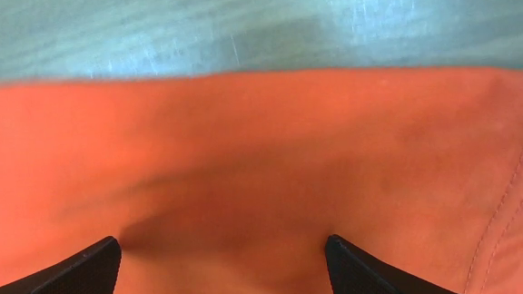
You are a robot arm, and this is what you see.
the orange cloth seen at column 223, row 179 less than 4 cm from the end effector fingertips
yes
